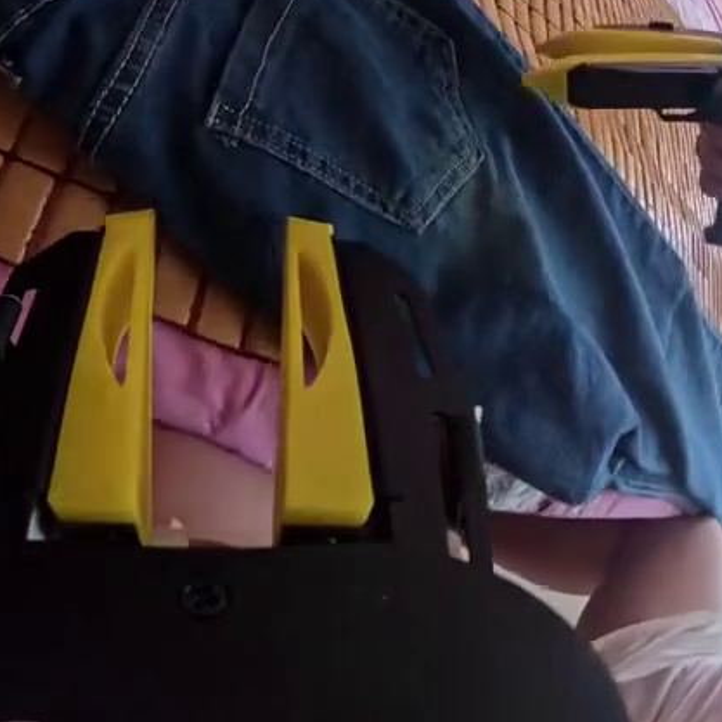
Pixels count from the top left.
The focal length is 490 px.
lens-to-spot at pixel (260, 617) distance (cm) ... 5
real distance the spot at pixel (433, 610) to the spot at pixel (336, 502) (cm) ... 2
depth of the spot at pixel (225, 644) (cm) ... 5
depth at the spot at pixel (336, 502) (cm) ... 7
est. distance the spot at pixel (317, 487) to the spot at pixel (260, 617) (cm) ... 2
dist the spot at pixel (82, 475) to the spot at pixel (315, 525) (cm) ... 3
